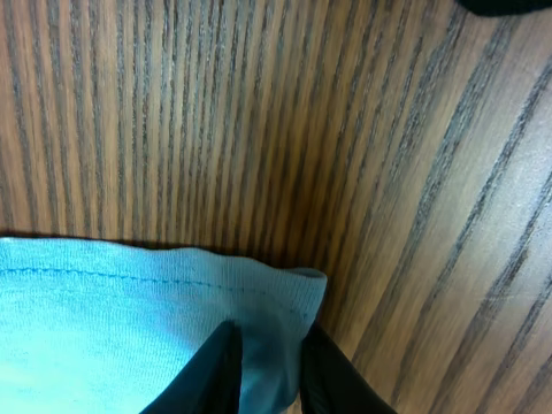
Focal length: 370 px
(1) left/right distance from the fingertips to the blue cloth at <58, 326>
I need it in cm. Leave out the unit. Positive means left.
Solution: 5.8
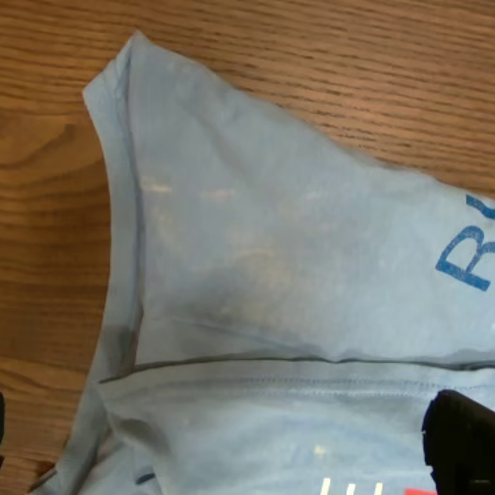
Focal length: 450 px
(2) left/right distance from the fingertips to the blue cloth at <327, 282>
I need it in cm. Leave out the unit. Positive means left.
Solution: -5.3
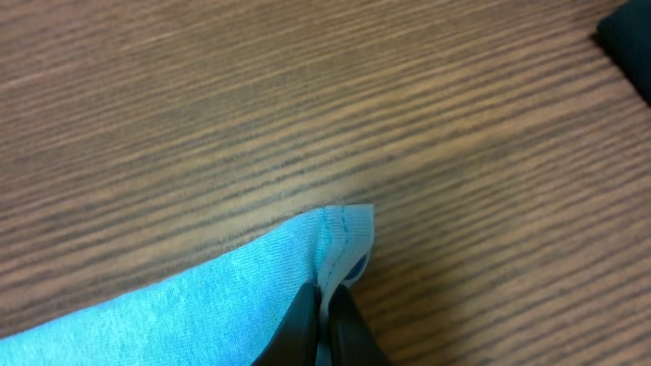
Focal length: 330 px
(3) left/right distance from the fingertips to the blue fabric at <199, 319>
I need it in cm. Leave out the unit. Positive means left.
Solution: 3.6
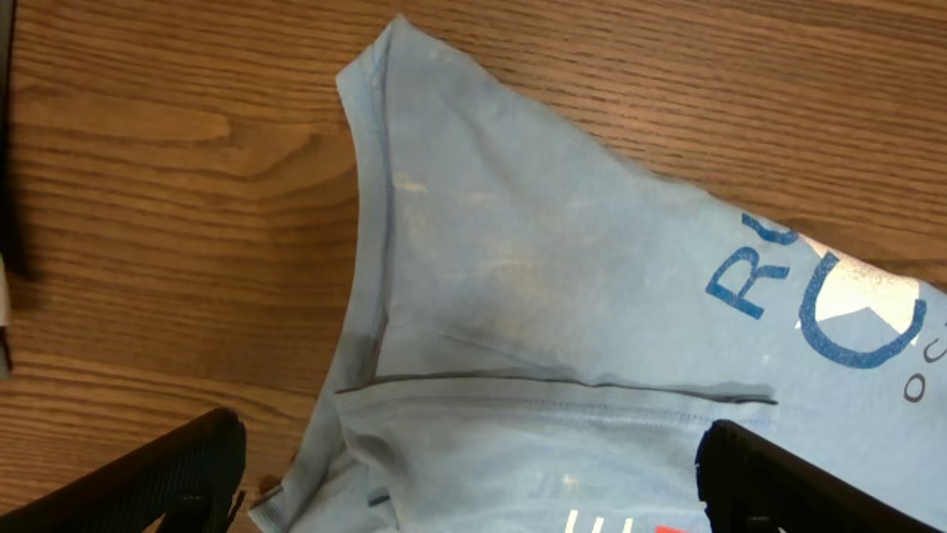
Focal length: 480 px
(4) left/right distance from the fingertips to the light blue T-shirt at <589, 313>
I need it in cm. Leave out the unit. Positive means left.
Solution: -5.1
